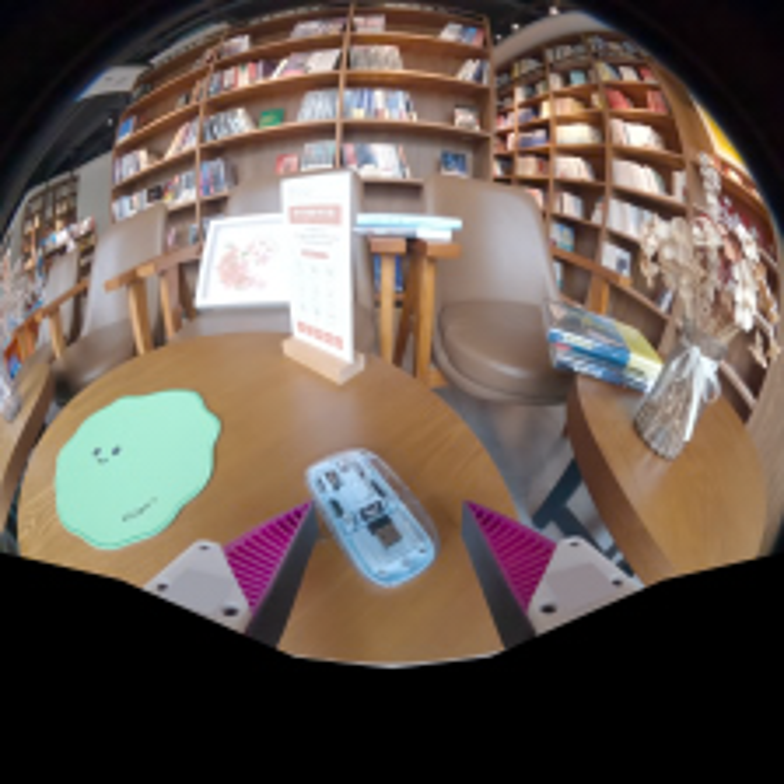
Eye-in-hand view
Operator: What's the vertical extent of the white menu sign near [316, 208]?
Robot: 20.9 cm.
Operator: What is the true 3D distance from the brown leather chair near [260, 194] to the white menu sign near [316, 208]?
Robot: 75.9 cm.
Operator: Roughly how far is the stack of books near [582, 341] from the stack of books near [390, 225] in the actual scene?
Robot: 43.0 cm.
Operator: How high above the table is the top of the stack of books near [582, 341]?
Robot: 5.0 cm.
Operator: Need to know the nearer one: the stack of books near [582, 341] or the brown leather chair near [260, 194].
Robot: The stack of books.
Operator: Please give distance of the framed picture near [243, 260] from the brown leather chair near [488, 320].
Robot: 71.5 cm.
